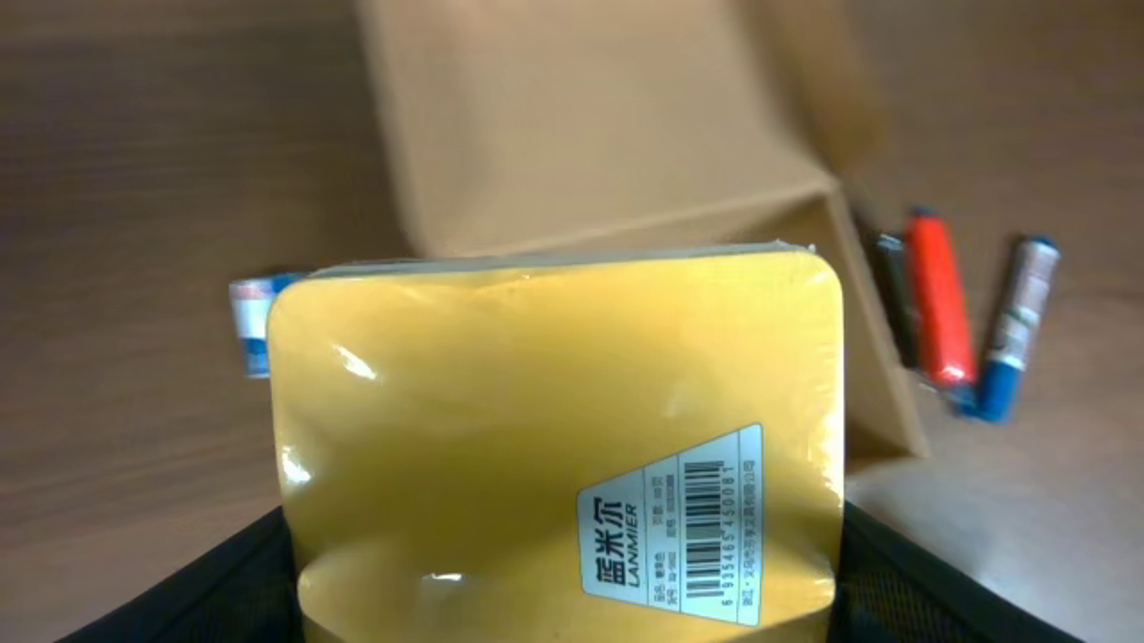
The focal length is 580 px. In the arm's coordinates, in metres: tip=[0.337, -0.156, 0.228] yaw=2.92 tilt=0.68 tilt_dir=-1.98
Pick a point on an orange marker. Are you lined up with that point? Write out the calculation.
Orange marker: pixel (948, 342)
Where the gripper would land if it went straight down: (567, 527)
Offset right in the picture ≈ 0.262 m
Offset up in the picture ≈ 0.078 m
Picture right, in the arm's axes = (cos(yaw), sin(yaw)) = (cos(2.92), sin(2.92)) = (-0.976, 0.220)
Picture up, in the arm's axes = (-sin(yaw), cos(yaw)) = (-0.220, -0.976)
Move = offset right × picture right + offset up × picture up = 0.262 × (-0.976, 0.220) + 0.078 × (-0.220, -0.976) = (-0.273, -0.018) m
Target = tip + move = (0.337, -0.156) + (-0.273, -0.018) = (0.064, -0.174) m
Length of the move = √((-0.273)² + (-0.018)²) = 0.274 m
Lined up (within 0.02 m)? 0.274 ≥ 0.02, so no
